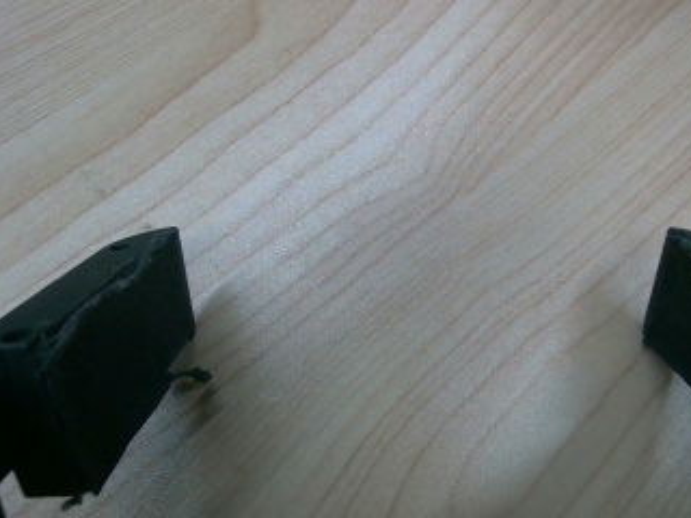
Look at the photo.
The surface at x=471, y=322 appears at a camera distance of 9 cm.
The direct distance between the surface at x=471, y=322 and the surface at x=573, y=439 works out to 3 cm.
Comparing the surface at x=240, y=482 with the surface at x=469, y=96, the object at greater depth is the surface at x=469, y=96.
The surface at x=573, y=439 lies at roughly 8 cm from the camera.
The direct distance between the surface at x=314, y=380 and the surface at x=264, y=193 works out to 4 cm.
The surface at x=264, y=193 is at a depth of 11 cm.
